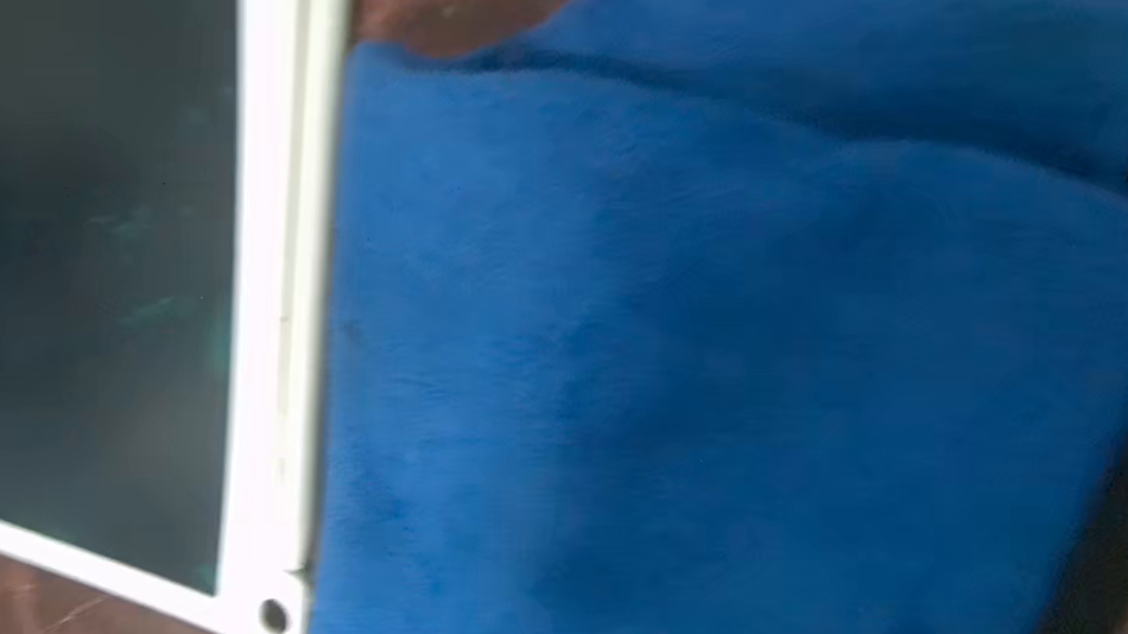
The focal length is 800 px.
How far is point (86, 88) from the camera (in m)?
0.177
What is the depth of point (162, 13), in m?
0.168
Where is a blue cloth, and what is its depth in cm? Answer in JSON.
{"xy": [766, 289], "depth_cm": 11.5}
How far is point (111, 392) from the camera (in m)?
0.189
